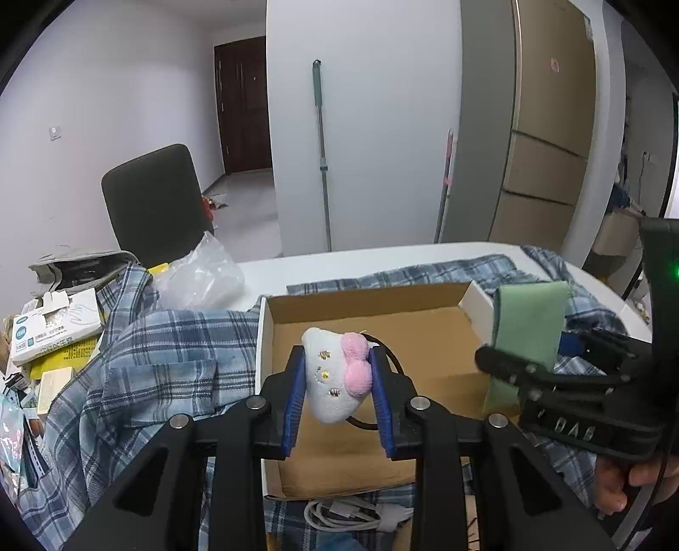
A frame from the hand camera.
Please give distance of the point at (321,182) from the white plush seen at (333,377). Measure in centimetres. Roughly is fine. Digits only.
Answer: 127
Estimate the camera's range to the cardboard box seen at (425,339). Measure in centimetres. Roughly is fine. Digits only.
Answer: 26
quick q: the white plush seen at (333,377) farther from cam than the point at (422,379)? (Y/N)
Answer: N
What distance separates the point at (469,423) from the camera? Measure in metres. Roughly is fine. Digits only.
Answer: 0.07
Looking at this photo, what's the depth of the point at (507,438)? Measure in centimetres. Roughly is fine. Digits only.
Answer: 5
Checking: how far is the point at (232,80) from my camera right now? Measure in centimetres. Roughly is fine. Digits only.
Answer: 262
